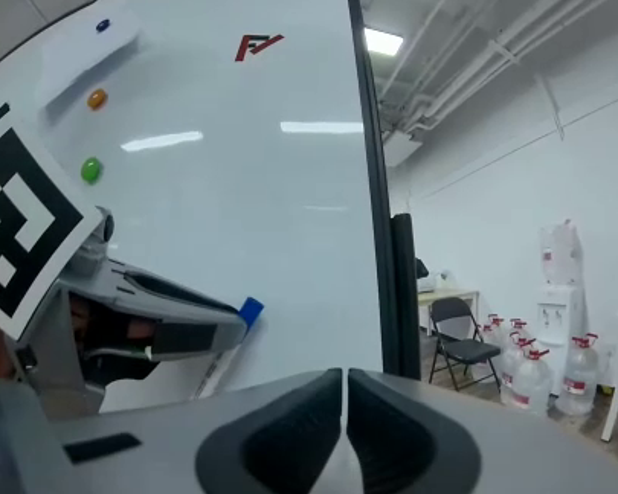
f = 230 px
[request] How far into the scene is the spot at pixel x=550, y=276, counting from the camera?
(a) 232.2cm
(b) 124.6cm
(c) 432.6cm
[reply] (b) 124.6cm
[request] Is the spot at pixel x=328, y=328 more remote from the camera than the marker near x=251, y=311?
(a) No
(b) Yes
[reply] (b) Yes
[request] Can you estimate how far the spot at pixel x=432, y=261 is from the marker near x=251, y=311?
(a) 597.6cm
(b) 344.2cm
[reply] (b) 344.2cm
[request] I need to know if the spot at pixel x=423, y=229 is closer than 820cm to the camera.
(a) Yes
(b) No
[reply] (a) Yes
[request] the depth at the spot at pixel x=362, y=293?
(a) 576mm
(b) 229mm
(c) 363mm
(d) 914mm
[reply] (b) 229mm
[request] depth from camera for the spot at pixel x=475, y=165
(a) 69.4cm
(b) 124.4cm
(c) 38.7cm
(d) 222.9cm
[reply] (d) 222.9cm
